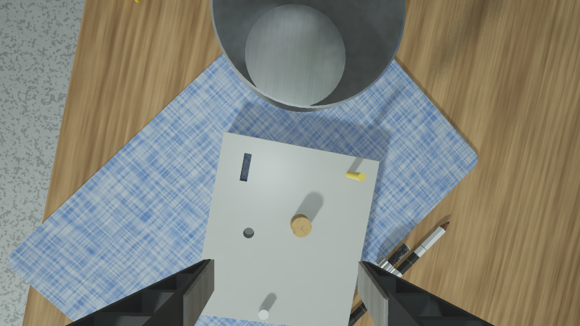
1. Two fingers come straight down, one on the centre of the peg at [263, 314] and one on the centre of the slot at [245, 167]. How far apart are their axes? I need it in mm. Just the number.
116
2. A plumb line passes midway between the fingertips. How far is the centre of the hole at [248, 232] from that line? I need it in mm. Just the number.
25
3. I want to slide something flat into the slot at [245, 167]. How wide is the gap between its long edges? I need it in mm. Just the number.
6
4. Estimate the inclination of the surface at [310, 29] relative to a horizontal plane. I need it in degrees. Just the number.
0
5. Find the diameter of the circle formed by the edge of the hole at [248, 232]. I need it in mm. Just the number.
9
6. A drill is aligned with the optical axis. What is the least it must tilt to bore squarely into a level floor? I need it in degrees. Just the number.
6
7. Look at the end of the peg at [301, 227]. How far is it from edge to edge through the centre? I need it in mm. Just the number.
16
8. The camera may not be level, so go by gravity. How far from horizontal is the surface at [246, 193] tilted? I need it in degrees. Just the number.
0
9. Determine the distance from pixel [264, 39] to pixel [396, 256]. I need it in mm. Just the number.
214
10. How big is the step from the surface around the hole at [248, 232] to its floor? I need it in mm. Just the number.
9
